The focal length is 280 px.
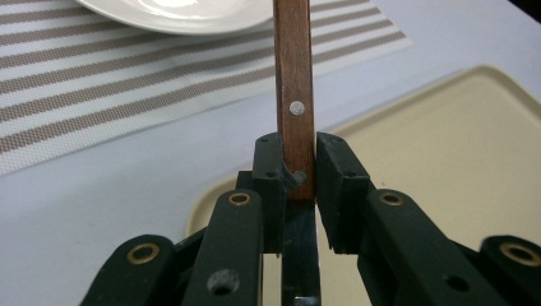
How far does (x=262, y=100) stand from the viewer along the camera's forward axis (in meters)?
0.228

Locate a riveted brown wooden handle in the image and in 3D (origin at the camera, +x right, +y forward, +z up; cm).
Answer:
(294, 77), at (0.8, 10.0, 2.8)

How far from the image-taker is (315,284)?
8.4cm

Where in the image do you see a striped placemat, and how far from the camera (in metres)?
(96,83), 0.200 metres

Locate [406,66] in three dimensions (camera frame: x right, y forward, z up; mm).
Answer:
(147, 299, 94)

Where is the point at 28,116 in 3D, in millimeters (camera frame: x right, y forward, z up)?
(-155, 176, 24)

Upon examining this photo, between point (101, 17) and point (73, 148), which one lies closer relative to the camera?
point (73, 148)

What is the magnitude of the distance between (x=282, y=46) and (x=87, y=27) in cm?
20.5

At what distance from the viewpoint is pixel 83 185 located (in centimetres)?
16.4

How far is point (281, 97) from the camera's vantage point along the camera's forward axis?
0.100 m

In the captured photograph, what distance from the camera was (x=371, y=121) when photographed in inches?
9.19

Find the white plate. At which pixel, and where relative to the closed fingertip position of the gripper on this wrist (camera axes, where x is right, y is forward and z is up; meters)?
(179, 14), offset (-0.092, 0.134, 0.126)

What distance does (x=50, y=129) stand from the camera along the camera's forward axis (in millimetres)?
175

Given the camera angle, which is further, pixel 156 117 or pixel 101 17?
pixel 101 17

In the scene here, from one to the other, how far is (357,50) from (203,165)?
0.210m

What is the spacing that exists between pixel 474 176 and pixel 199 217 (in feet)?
0.755

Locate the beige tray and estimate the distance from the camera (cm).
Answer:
[448, 158], 24.0 cm

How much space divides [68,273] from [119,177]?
56 mm

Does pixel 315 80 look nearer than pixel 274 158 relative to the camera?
No

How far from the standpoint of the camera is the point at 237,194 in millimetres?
73

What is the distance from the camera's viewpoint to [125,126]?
188 millimetres
